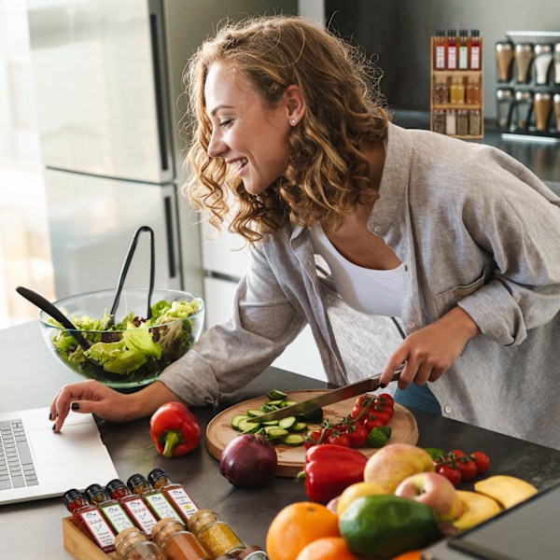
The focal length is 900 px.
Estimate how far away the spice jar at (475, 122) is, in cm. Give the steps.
Edge pixels: (475, 109), (475, 136)
Actual size ≈ 9.4 cm
Apparent size = 136 - 109 = 27 px
Distance = focal length · actual size / apparent size = 900 · 9.4 / 27 = 313.3 cm
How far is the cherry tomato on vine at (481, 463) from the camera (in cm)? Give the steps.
Edge pixels: (475, 451), (485, 473)
Actual size ≈ 3.2 cm
Apparent size = √((485 - 475)² + (473 - 451)²) = 24 px
Distance = focal length · actual size / apparent size = 900 · 3.2 / 24 = 120.0 cm
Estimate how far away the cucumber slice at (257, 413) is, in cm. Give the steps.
Edge pixels: (246, 412), (266, 412)
Actual size ≈ 3.1 cm
Apparent size = 266 - 246 = 20 px
Distance = focal length · actual size / apparent size = 900 · 3.1 / 20 = 139.5 cm
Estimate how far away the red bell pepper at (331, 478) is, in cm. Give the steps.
Edge pixels: (302, 471), (364, 471)
Actual size ≈ 7.5 cm
Apparent size = 364 - 302 = 62 px
Distance = focal length · actual size / apparent size = 900 · 7.5 / 62 = 108.9 cm
